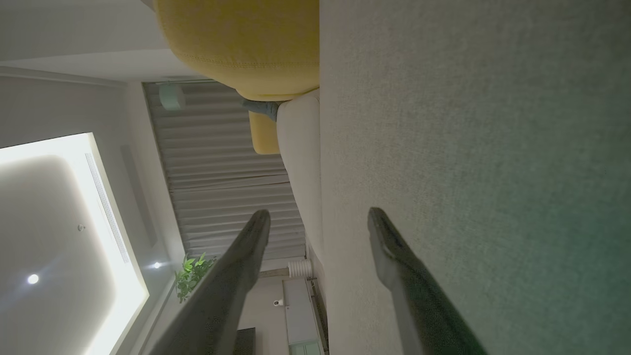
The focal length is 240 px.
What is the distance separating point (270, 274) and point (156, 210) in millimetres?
2033

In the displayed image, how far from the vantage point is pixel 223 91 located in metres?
3.373

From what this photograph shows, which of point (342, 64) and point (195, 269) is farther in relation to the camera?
point (195, 269)

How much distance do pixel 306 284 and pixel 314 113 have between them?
3033mm

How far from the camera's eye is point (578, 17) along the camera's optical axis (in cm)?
6.5

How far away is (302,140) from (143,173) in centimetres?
370.0

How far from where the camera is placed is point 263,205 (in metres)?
3.977

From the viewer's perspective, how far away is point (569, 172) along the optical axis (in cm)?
7.5

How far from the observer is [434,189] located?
0.435ft

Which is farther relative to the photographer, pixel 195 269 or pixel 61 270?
pixel 195 269

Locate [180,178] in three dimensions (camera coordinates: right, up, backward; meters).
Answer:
(-2.061, 0.289, -3.674)

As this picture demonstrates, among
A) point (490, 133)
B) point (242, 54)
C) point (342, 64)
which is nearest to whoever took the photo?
point (490, 133)

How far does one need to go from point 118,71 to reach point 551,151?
3.154 metres

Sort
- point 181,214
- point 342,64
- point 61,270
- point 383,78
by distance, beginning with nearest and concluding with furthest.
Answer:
point 383,78 → point 342,64 → point 61,270 → point 181,214

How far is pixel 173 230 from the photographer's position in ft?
12.725

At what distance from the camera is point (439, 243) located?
134mm

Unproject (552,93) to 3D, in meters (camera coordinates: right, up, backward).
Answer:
(0.078, 0.034, -0.076)

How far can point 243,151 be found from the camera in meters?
3.721

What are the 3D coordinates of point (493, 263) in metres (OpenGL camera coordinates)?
(0.078, -0.029, -0.105)

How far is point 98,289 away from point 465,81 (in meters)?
3.654

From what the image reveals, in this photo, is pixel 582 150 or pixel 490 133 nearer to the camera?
pixel 582 150

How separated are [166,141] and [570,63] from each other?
13.612ft

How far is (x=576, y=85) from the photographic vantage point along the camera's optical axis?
7.0cm
